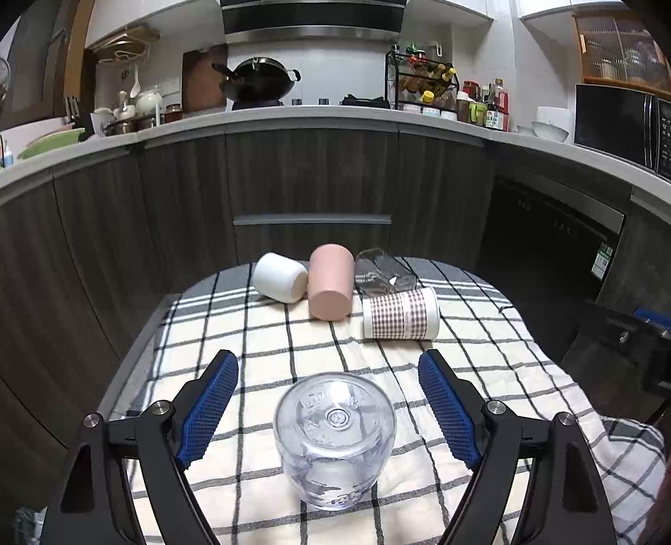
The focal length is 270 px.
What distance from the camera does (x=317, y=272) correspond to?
38.9 centimetres

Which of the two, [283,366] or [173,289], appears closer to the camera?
[283,366]

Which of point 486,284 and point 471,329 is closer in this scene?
point 471,329

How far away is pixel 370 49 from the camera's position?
3.555 ft

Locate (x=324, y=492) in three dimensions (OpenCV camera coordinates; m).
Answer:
(-0.005, 0.120, 0.112)

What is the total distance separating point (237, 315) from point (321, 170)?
0.661 m

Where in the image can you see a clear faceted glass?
(381, 273)

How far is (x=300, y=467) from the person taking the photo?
109 millimetres

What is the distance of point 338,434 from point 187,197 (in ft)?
3.328

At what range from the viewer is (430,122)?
2.632 feet

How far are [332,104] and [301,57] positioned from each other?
12.93 inches

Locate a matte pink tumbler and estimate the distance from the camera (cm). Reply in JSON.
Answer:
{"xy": [329, 287], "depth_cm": 35.8}

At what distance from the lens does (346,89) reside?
121.0 cm

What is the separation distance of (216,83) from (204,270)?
1.020m

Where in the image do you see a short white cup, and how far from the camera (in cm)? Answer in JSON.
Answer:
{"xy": [279, 276], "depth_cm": 38.7}

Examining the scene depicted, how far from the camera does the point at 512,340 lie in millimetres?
342

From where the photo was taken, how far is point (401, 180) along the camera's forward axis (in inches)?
36.31

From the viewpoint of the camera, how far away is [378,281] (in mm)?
388

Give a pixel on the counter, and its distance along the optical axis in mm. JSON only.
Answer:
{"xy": [313, 114], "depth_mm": 773}

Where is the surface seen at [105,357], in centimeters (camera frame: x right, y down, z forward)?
(-74.3, 26.7, 61.0)

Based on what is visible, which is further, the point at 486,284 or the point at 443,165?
the point at 443,165
